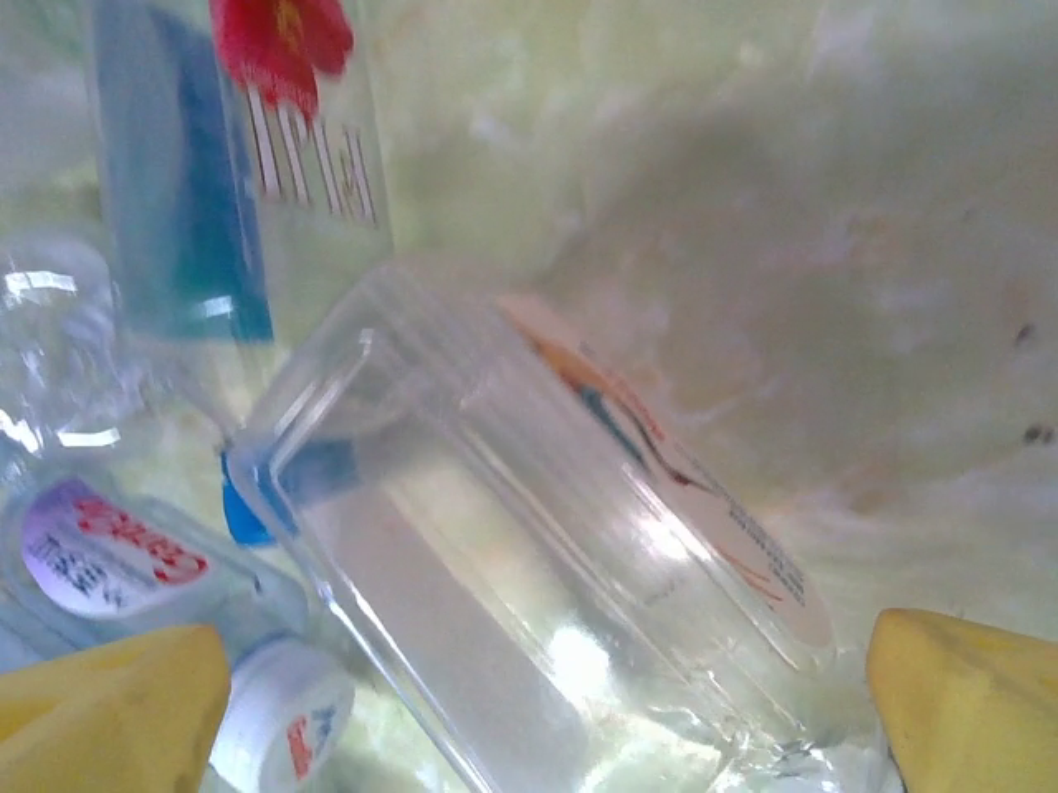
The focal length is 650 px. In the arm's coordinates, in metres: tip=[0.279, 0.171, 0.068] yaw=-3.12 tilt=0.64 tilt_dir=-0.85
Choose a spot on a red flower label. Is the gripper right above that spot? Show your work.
Red flower label: pixel (273, 42)
Going straight down, the gripper lands at: (643, 575)
Error right in the image ≈ -0.067 m
Error up in the image ≈ 0.115 m
Image right, in the arm's axes = (cos(yaw), sin(yaw)) = (cos(-3.12), sin(-3.12)) = (-1.000, -0.022)
Image up, in the arm's axes = (-sin(yaw), cos(yaw)) = (0.022, -1.000)
Move = error right × image right + error up × image up = -0.067 × (-1.000, -0.022) + 0.115 × (0.022, -1.000) = (0.070, -0.114) m
Goal = tip + move = (0.279, 0.171) + (0.070, -0.114) = (0.349, 0.057) m
Length of the move = √(0.070² + (-0.114)²) = 0.134 m
Lined up (within 0.02 m)? 0.134 ≥ 0.02, so no
